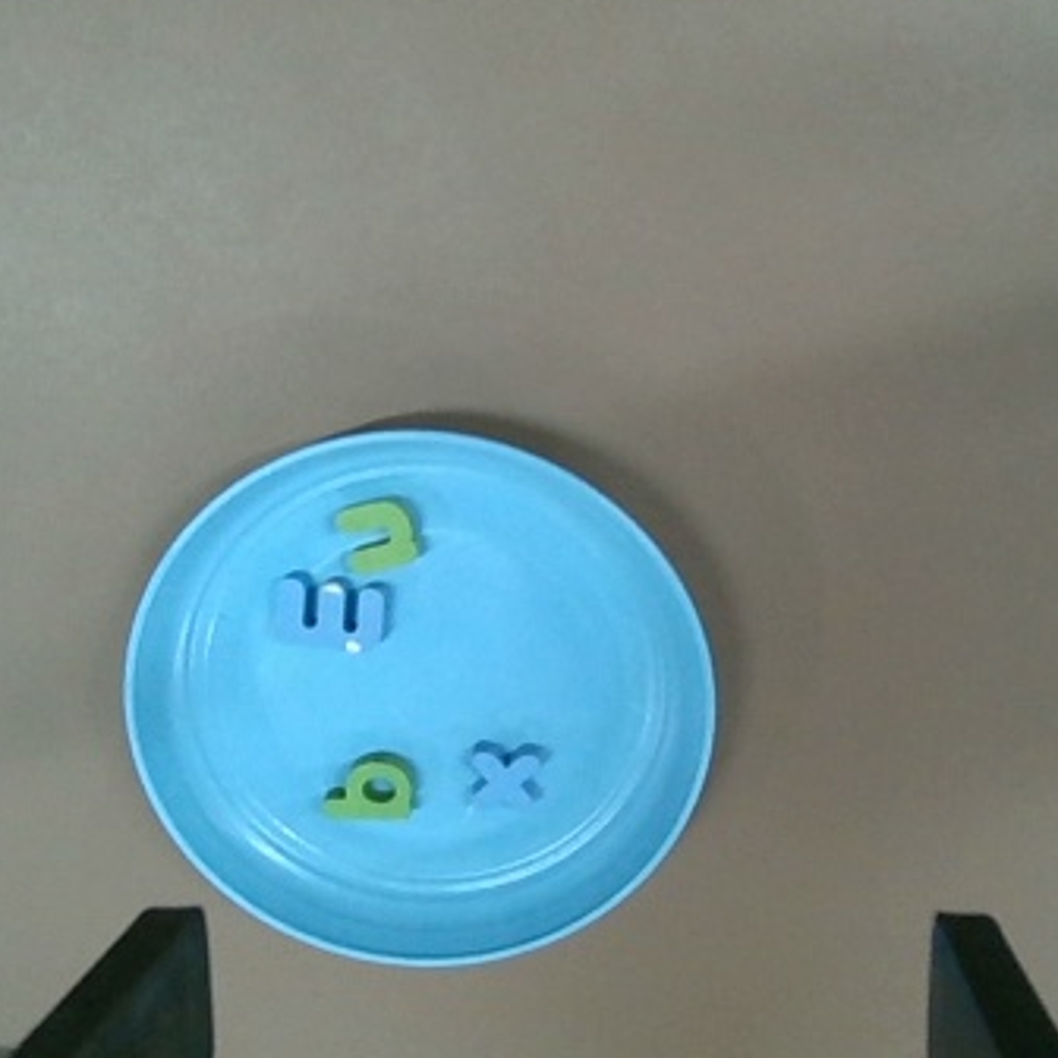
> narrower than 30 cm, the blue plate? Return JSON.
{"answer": true}
